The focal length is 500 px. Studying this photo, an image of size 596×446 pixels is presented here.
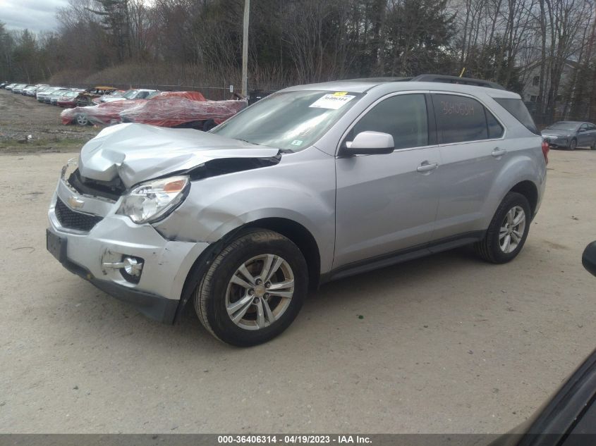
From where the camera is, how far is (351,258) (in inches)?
150

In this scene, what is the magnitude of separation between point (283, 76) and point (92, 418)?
1320 inches

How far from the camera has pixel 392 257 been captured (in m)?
4.12

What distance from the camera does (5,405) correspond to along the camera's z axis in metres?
2.67

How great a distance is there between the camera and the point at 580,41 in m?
36.9

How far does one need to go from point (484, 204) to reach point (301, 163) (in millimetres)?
2114

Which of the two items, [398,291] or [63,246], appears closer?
[63,246]

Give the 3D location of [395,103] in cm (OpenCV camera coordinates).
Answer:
(80, -98, 411)

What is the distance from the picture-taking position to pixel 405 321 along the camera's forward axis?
12.6 ft

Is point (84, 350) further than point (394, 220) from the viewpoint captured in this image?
No

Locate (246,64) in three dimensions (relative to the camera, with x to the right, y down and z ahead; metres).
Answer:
(-2.39, -7.38, 23.30)

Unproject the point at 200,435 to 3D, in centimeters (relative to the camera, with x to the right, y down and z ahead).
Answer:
(-49, 107, 252)

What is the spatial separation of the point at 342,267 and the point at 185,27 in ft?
159

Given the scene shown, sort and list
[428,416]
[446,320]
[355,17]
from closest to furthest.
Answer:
[428,416], [446,320], [355,17]

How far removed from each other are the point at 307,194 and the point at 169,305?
1166mm

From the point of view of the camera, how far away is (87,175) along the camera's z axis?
3395 mm

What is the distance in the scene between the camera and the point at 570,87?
123ft

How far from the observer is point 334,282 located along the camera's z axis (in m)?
4.61

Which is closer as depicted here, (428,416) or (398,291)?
(428,416)

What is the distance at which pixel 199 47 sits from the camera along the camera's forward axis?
40125 mm

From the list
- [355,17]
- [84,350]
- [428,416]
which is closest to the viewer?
[428,416]

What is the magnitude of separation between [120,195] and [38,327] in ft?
3.78

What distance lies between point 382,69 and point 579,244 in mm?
30351
